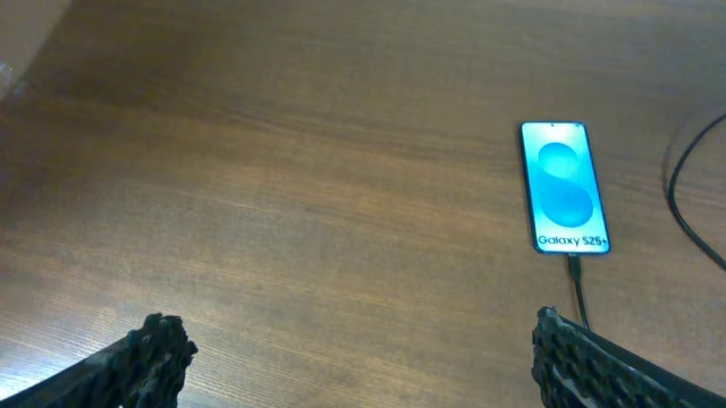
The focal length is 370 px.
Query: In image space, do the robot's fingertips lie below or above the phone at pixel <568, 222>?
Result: below
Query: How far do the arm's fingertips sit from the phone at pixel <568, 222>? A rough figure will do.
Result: 14 inches
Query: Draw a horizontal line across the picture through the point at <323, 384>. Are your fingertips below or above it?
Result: above
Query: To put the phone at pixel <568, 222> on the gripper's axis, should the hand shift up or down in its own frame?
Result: down
